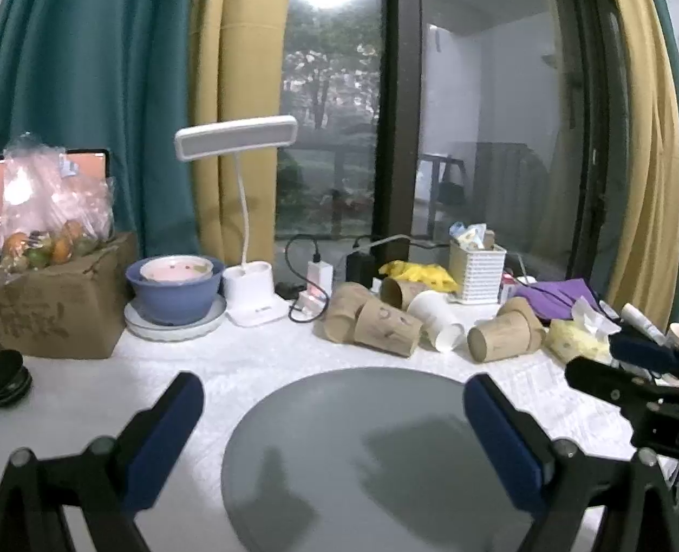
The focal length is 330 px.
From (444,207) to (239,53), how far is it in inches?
23.63

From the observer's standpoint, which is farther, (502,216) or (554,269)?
(554,269)

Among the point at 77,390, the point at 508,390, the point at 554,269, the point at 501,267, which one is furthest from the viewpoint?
the point at 554,269

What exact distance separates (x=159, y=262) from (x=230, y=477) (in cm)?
40.1

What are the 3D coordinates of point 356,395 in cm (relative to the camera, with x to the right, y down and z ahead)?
(2.1, 14.0, 37.4)

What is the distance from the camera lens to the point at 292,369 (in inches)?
16.53

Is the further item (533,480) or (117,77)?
(117,77)

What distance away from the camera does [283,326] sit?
0.533 m

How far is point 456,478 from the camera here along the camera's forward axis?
9.90 inches

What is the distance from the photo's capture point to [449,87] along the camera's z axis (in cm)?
69.7

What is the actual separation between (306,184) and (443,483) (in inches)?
24.71

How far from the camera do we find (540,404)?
1.139 feet

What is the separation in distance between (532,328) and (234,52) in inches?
24.92

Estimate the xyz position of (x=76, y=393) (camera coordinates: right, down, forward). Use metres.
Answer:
(-0.319, 0.141, 0.289)

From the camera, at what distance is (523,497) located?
0.063m

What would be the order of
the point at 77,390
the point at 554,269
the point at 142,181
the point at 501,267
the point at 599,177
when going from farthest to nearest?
the point at 554,269, the point at 599,177, the point at 501,267, the point at 142,181, the point at 77,390

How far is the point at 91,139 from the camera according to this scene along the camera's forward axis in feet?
1.422

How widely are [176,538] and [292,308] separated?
17.62 inches

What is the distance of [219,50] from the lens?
41.6 centimetres

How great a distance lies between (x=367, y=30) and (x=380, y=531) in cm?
88.0

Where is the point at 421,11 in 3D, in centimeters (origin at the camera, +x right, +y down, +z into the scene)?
(19.4, -61.4, 57.0)

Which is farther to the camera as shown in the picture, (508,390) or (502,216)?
(502,216)

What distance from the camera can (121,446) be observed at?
0.064 meters
